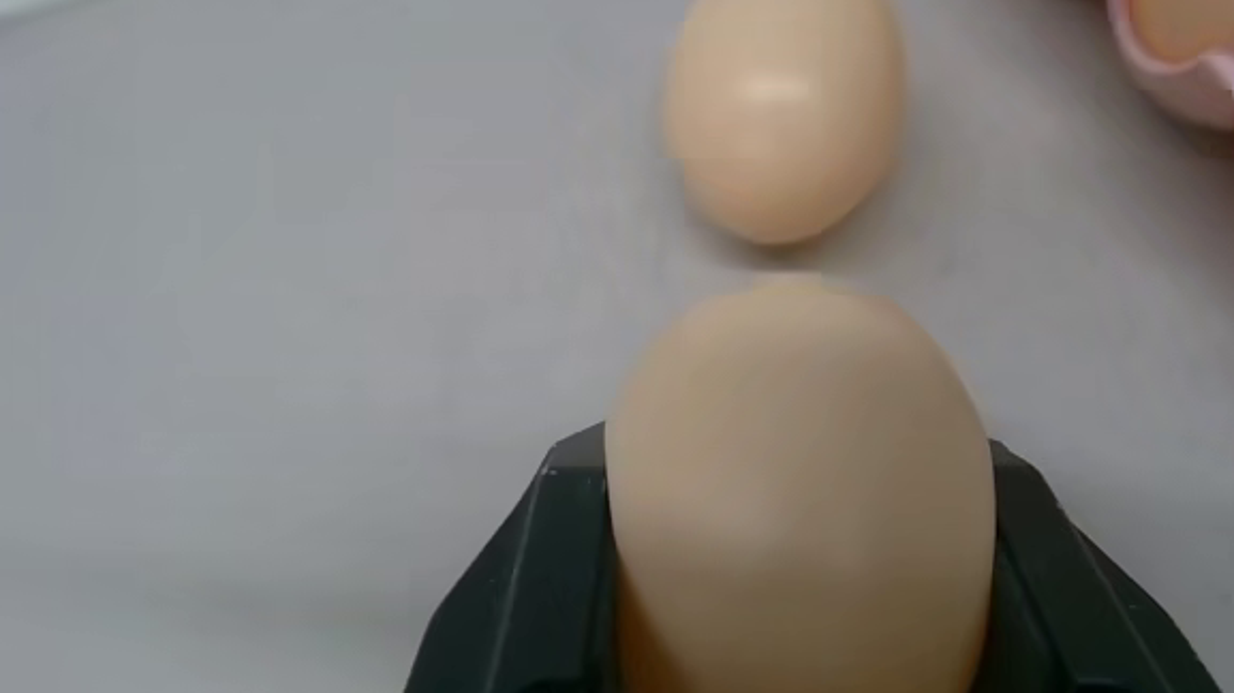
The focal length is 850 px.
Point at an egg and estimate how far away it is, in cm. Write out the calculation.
Pixel: (796, 450)
Opposite edges: (619, 553), (992, 525)
Apparent span = sqrt((992 - 619)**2 + (553 - 525)**2) = 374 px
True span ~ 3.1 cm
Distance = focal length * true span / apparent span = 850 * 3.1 / 374 = 7.0 cm
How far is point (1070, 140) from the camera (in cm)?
14.0
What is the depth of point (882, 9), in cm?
12.4
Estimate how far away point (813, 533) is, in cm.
6.5
